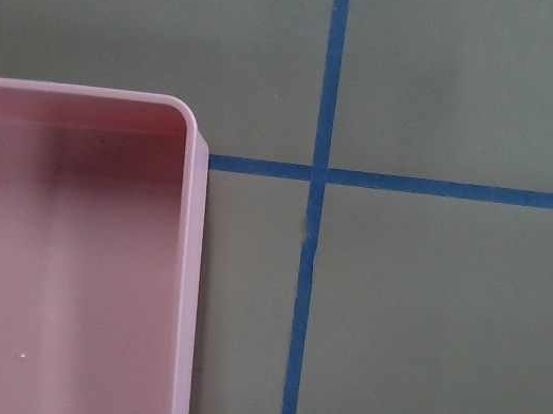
Prompt: Please verify whether the lens is less than 70 cm from the spot at pixel <382, 306>.
Response: Yes

Prompt: Checking: how far is the spot at pixel <169, 195> from my camera right now? Round it.
Response: About 32 cm

Prompt: In this picture, how far from the camera is the spot at pixel <63, 280>? Round it.
Response: About 33 cm

